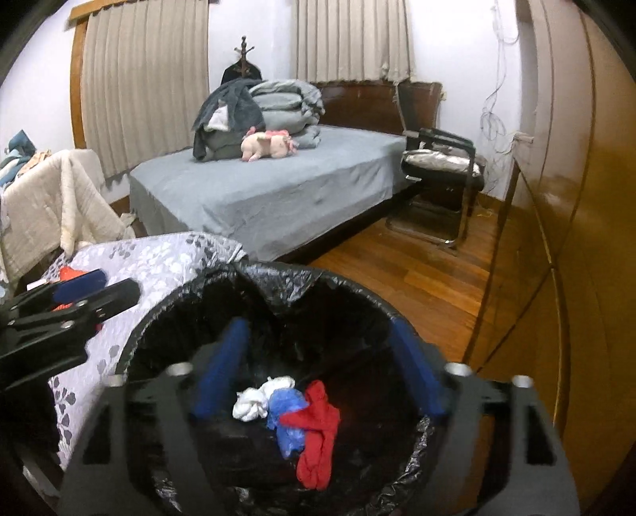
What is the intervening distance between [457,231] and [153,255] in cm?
162.9

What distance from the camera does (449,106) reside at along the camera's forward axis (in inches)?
62.85

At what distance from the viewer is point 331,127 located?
2271 mm

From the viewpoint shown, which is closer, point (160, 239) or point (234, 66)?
point (160, 239)

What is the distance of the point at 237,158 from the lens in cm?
131.3

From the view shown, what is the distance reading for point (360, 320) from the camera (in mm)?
302

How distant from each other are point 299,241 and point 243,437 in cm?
85.8

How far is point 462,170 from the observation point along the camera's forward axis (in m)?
1.060

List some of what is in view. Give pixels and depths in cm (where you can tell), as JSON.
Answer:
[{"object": "plush toy", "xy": [268, 147], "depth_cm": 116.7}, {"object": "bed", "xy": [278, 186], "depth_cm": 88.9}, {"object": "wooden wardrobe", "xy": [588, 198]}]

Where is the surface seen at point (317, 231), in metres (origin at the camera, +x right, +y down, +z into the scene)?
(-0.009, -0.132, 1.113)

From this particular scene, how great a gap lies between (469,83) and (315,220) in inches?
74.00

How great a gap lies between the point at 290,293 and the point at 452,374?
0.254m

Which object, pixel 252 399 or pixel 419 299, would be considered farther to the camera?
pixel 419 299

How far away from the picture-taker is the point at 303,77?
2.270 m

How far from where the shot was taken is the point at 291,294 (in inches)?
12.39

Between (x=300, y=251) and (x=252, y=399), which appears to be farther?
(x=300, y=251)

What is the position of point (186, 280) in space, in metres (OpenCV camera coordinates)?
(-0.224, 0.035, 0.367)

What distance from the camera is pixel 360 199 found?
1.288 m
